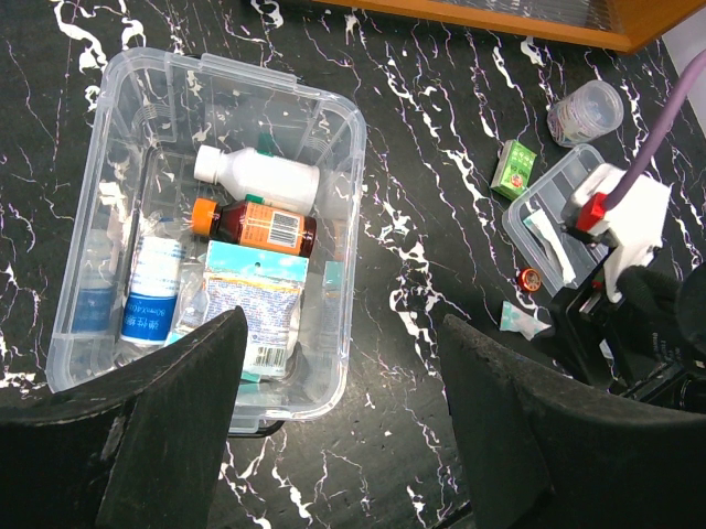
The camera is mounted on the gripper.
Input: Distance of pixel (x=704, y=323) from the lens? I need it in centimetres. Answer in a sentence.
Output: The camera is separated from pixel (x=704, y=323) by 20.3 cm.
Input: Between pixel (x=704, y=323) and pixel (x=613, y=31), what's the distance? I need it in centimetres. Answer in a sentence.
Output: distance from pixel (x=704, y=323) to pixel (x=613, y=31) is roughly 51.9 cm
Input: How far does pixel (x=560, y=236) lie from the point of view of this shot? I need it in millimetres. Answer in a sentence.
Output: Pixel (x=560, y=236) has a depth from the camera of 491 mm.
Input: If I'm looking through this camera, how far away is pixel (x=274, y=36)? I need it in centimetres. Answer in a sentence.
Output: The range from the camera to pixel (x=274, y=36) is 42.0 cm.
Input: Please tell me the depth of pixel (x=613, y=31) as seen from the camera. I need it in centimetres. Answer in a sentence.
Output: The camera sees pixel (x=613, y=31) at a depth of 55.7 cm.
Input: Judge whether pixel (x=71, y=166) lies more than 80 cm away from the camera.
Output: No.
